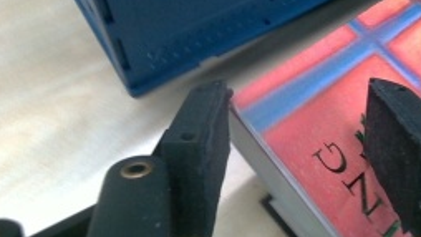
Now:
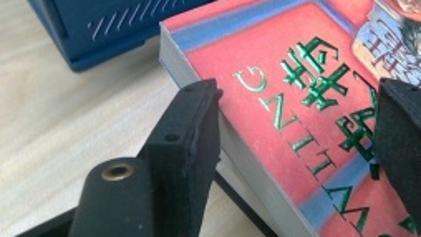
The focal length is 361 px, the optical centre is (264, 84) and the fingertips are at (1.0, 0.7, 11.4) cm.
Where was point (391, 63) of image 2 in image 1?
out of view
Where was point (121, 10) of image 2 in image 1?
[180, 39]
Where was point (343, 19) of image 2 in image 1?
[410, 71]
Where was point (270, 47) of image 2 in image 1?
[343, 116]
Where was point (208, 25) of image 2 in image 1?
[277, 97]
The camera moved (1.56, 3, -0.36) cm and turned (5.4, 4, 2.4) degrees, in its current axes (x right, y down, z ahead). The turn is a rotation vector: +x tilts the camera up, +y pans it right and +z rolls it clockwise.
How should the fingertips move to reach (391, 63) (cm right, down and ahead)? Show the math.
Same point in image 1: out of view, so can't triangulate
Estimated depth ≈ 11.8 cm
Right of the camera = (x − centre x) × depth / focal length = (391 − 264) × 11.8 / 361 = 4.2 cm
Down from the camera = (y − centre y) × depth / focal length = (63 − 84) × 11.8 / 361 = -0.7 cm
Offset = (right, down, depth) − fingertips = (4.2, -0.7, 11.8) − (1.0, 0.7, 11.4) = (3.2, -1.4, 0.4) cm
Is that point where the fingertips would close? maybe
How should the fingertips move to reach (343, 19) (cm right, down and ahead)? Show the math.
Same point in image 1: (410, 71)
Lens distortion: small
Without the rotation = (410, 71) rotated by (-5.4, -4, -2.4) degrees = (382, 100)
Parallax in y = 100 − 19 = 81 px
Pixels from centre = 100 − 84 = 16 px
Depth = (focal length × move down − pixels from centre × move ahead) / parallax = (361 × 3 − 16 × (-0.36)) / 81 = (1083 − (-5.76)) / 81 = 1088.76 / 81 = 13.4 cm
Right of the camera = (x − centre x) × depth / focal length = (343 − 264) × 13.4 / 361 = 2.9 cm
Down from the camera = (y − centre y) × depth / focal length = (19 − 84) × 13.4 / 361 = -2.4 cm
Offset = (right, down, depth) − fingertips = (2.9, -2.4, 13.4) − (1.0, 0.7, 11.4) = (1.9, -3.1, 2.0) cm
Is that point where the fingertips would close? no
